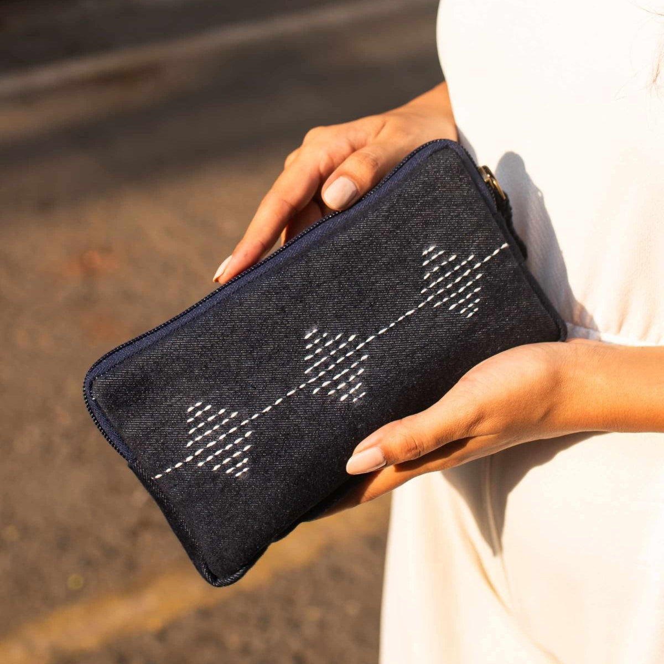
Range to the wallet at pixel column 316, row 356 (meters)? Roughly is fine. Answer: 0.48 meters
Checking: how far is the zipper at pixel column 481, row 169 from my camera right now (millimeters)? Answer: 489 millimeters
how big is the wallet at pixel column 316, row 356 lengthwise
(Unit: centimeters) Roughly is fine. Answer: 19 centimeters
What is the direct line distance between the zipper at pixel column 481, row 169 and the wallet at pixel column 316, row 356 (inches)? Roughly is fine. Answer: 4 inches
